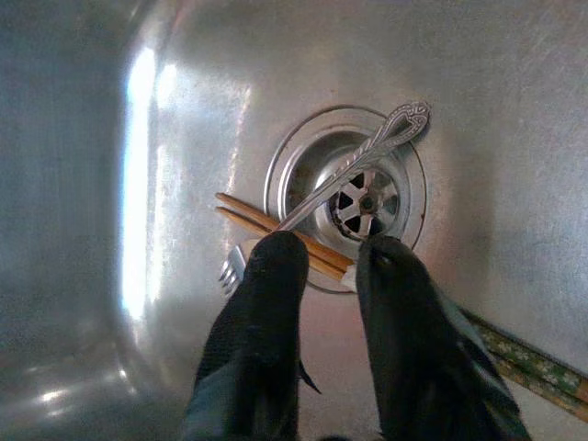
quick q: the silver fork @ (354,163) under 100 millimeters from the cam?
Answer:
no
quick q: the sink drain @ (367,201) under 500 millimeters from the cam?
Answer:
yes
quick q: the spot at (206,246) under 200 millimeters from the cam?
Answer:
no
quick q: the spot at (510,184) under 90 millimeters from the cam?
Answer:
no
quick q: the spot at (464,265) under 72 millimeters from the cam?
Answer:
no
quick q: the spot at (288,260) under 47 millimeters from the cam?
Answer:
no
